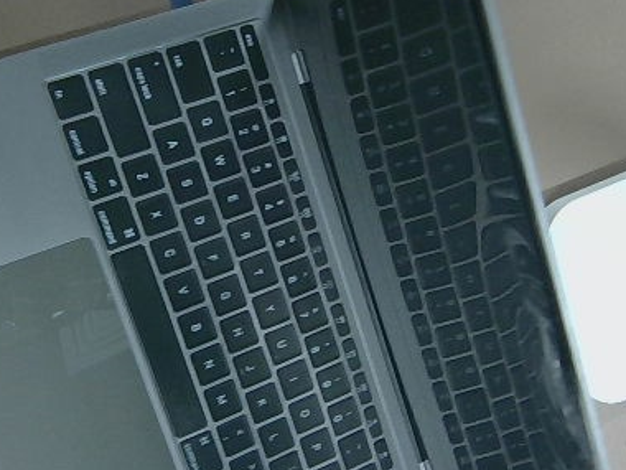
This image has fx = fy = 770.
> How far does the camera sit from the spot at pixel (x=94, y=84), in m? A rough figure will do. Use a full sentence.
Seen from the camera, the spot at pixel (x=94, y=84) lies at a depth of 0.34 m.
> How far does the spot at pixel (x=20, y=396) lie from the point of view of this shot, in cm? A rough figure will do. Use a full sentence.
The range from the camera to the spot at pixel (x=20, y=396) is 34 cm.
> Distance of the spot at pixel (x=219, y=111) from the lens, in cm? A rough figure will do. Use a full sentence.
In camera coordinates, the spot at pixel (x=219, y=111) has a depth of 37 cm.
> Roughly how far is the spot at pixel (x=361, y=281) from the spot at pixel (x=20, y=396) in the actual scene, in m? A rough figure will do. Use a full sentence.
The spot at pixel (x=361, y=281) and the spot at pixel (x=20, y=396) sit about 0.17 m from each other.
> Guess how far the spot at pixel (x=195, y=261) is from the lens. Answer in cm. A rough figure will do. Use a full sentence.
The estimated depth of the spot at pixel (x=195, y=261) from the camera is 37 cm.
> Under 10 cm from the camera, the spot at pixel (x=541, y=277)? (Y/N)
N
